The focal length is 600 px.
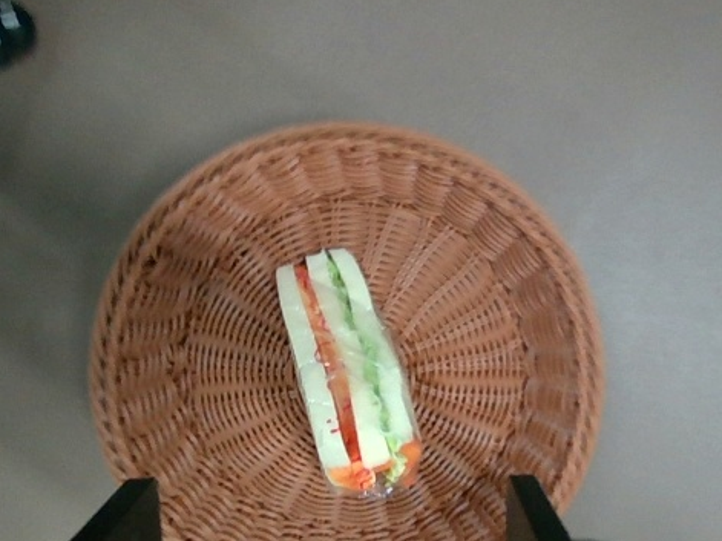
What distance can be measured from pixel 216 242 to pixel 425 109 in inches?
6.09

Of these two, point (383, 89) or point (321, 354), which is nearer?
point (321, 354)

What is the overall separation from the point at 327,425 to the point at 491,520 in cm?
15.3

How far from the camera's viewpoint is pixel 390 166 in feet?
1.122

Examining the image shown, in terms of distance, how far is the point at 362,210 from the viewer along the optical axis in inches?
14.73

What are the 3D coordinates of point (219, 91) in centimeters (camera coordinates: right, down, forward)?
(-8.8, -11.3, 38.8)

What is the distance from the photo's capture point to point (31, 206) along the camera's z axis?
15.88 inches

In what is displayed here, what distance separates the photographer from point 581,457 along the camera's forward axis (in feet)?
1.098

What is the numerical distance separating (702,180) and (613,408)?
16.0cm

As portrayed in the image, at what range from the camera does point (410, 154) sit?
0.327 m

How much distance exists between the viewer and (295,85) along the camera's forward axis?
1.259 feet

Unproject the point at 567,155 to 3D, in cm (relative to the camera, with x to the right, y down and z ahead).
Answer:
(13.3, -7.3, 37.3)

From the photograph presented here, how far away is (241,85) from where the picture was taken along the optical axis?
15.21 inches

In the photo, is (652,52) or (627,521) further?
(627,521)

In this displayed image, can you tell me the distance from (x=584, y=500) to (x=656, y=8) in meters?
0.324

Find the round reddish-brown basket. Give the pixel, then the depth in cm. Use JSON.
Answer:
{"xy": [497, 328], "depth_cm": 37.3}

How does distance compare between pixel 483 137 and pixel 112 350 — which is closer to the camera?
pixel 112 350

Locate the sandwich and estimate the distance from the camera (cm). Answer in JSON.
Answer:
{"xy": [347, 374], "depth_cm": 29.5}

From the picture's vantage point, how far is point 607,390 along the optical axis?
382 mm
